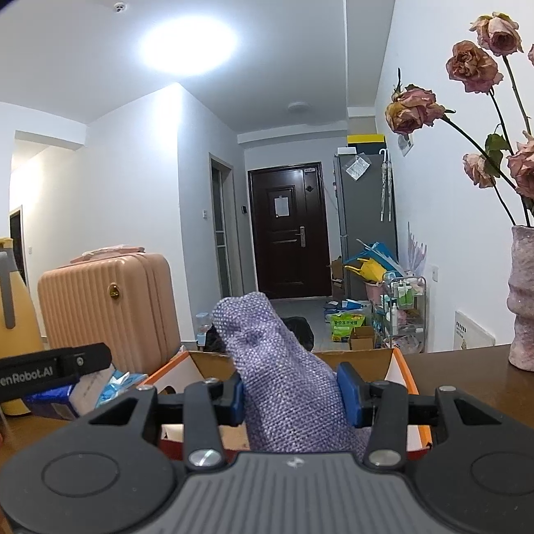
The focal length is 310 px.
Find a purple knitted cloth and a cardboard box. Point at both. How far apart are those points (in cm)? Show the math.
Purple knitted cloth: at (294, 408), depth ≈ 10.4 cm
Cardboard box: at (362, 338), depth ≈ 212.0 cm
Gap in the image plane ≈ 53.3 cm
Depth gap = 212.0 - 10.4 = 201.6 cm
Straight-line distance = sqrt(gap in the image plane^2 + depth gap^2) = sqrt(53.3^2 + 201.6^2) = 208.5 cm
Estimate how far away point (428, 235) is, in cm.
175.2
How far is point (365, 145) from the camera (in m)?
2.764
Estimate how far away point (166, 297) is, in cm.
55.8
